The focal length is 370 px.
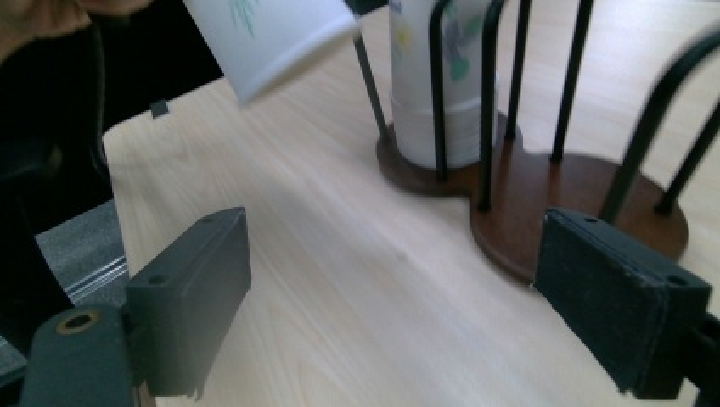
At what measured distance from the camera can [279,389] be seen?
17.8 cm

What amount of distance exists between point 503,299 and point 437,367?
49 mm

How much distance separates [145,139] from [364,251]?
12.62 inches

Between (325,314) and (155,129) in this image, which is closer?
(325,314)

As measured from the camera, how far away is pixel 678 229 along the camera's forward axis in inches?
7.26

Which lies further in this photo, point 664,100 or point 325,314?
point 325,314

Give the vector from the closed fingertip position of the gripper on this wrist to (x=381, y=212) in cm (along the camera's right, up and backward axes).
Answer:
(0.6, 0.0, -14.0)

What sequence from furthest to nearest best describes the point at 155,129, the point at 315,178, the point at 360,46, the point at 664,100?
the point at 155,129, the point at 315,178, the point at 360,46, the point at 664,100

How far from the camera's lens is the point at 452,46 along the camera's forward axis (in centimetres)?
20.1

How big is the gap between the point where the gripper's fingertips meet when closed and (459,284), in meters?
0.106

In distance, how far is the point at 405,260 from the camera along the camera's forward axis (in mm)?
219

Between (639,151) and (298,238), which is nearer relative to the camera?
(639,151)

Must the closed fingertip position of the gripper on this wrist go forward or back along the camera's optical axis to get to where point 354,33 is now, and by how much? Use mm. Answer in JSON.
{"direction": "forward", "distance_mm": 46}

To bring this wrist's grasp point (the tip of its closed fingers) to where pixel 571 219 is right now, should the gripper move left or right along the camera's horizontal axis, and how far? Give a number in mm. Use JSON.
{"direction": "right", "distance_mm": 36}

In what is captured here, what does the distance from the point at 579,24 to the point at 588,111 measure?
0.124m

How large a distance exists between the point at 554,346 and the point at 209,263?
0.163 meters

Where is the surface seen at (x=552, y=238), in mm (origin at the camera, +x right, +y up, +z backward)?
(42, -8, -81)

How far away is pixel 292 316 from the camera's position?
206 millimetres

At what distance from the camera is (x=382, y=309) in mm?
198

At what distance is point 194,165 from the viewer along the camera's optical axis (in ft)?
1.144

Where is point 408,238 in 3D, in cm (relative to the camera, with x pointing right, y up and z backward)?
(3.1, -2.2, -23.1)

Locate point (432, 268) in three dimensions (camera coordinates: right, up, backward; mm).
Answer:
(42, -38, -211)

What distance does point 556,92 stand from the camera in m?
0.316

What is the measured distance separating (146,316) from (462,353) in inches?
6.00

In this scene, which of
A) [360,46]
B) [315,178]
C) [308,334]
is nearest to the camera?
[308,334]

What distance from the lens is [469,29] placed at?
19.8cm
